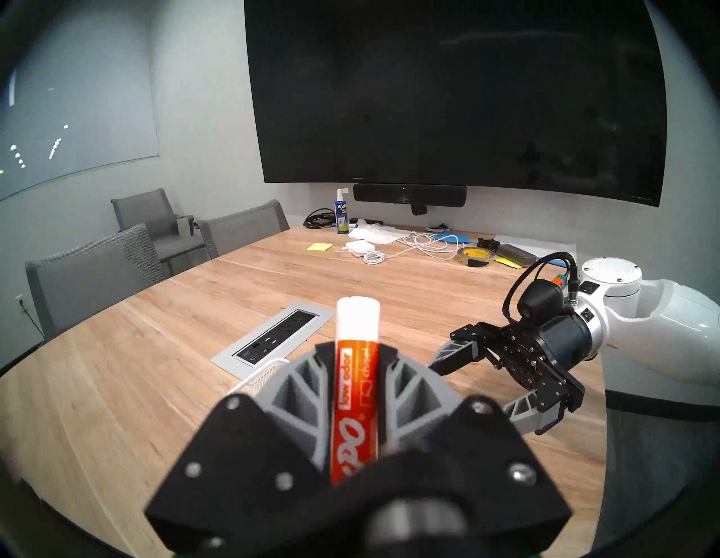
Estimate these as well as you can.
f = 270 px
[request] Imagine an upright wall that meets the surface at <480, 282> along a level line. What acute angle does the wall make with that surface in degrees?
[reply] 90°
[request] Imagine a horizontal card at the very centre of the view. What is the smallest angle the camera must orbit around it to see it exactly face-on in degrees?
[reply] 64°
